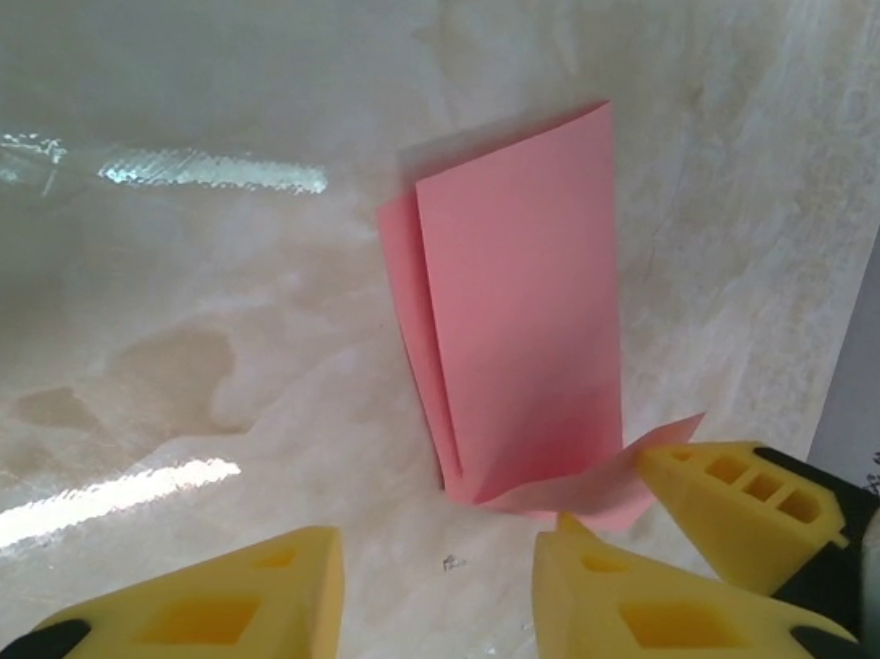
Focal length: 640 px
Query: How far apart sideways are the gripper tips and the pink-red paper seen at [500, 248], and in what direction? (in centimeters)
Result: right 1.7 cm
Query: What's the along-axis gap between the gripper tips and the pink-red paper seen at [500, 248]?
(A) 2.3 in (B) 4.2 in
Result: (B)
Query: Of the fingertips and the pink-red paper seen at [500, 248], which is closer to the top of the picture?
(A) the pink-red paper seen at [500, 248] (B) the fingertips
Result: (A)
